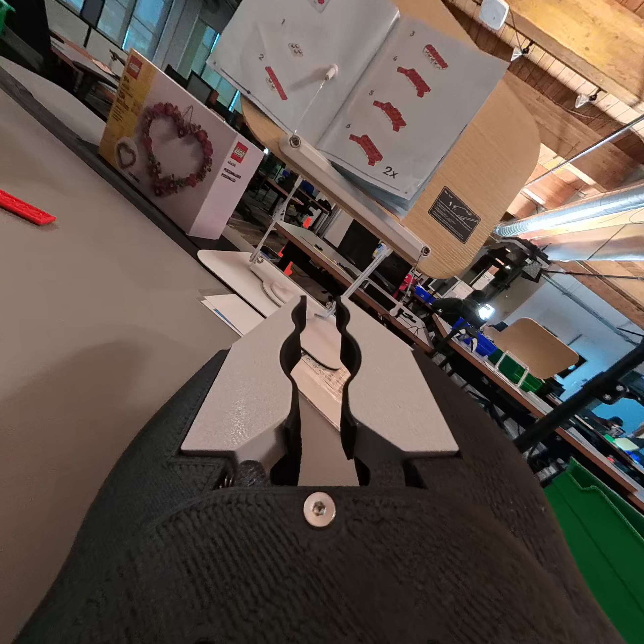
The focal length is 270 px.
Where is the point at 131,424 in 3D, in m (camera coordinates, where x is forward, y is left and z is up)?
(0.136, 0.096, -0.052)

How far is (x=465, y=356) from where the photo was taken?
4.738 feet

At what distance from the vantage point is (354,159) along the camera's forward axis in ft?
0.91

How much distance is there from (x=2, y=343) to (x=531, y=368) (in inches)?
76.60

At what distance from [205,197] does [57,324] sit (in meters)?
0.24

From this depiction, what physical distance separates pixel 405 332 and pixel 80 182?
4.635ft

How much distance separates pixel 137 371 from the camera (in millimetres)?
161

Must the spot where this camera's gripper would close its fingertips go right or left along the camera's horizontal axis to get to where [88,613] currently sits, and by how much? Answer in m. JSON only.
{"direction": "left", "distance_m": 0.033}

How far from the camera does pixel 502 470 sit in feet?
0.20

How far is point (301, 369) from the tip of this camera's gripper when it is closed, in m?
0.14

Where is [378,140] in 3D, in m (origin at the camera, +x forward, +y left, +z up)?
(0.276, -0.058, 0.186)

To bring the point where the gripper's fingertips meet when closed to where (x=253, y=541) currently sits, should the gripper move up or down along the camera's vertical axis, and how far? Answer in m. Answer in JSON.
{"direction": "down", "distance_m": 0.051}

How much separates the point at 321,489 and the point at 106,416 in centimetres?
13.2

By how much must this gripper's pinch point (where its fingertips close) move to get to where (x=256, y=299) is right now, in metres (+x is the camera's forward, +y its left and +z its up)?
(0.174, 0.079, 0.014)

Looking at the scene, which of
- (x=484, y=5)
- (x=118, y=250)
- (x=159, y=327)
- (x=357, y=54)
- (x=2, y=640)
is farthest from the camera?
(x=484, y=5)

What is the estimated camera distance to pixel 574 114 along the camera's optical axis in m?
3.21

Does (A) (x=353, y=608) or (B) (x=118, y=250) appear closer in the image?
(A) (x=353, y=608)

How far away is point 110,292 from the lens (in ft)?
0.64

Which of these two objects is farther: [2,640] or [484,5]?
[484,5]

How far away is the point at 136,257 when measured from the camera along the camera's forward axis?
249 mm

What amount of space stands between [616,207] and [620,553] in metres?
4.12

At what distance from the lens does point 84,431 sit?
12.2 cm

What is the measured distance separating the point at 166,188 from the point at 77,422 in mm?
334

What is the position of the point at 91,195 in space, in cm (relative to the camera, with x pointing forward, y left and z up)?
(28.4, 24.2, 13.3)

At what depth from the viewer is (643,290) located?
15.883ft

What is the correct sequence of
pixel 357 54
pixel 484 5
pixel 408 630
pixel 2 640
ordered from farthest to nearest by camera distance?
1. pixel 484 5
2. pixel 357 54
3. pixel 2 640
4. pixel 408 630
